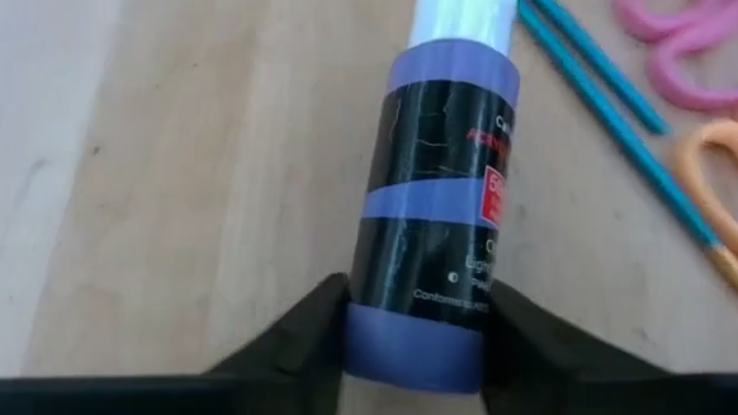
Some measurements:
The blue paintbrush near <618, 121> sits 4.9 in from the camera.
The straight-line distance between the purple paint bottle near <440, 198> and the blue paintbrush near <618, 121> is 2.9 in.
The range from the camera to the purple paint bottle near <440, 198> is 3.4 in.
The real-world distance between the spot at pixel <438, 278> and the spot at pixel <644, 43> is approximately 4.5 in.
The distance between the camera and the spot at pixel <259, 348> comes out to 2.6 in.
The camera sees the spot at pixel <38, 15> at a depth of 5.3 in.
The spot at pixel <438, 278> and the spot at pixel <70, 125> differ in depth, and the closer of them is the spot at pixel <438, 278>.
